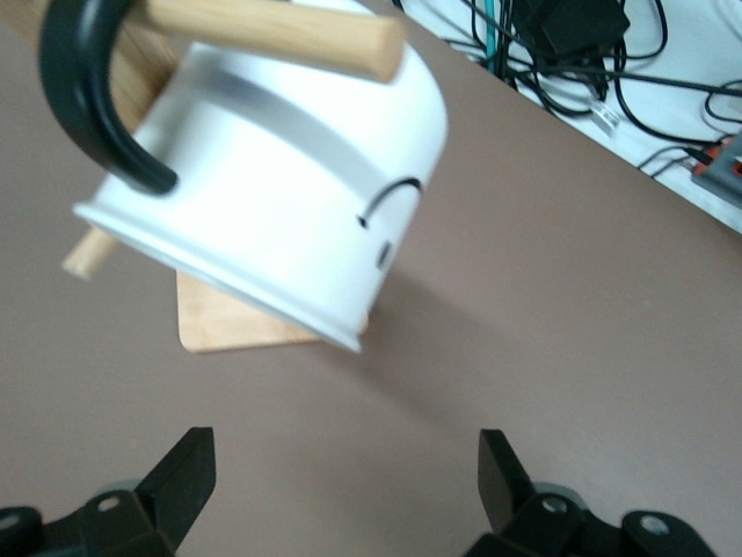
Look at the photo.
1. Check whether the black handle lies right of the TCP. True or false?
false
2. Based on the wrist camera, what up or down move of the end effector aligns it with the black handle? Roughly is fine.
up 116 mm
